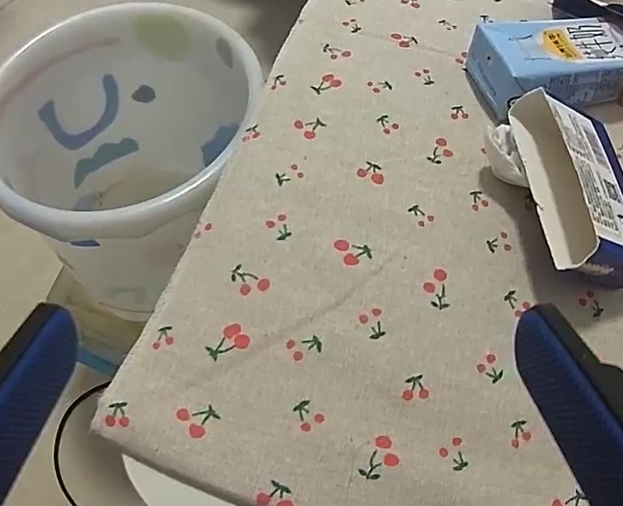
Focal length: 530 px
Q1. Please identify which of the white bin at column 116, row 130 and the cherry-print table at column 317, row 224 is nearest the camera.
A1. The cherry-print table.

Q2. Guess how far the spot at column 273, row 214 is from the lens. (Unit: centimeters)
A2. 24.5 cm.

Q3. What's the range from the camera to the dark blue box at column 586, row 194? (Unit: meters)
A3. 0.195 m.

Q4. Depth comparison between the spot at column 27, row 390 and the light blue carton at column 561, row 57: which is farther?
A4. The light blue carton at column 561, row 57.

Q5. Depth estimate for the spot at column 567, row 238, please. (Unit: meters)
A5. 0.205 m.

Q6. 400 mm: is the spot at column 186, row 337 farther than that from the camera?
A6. No.

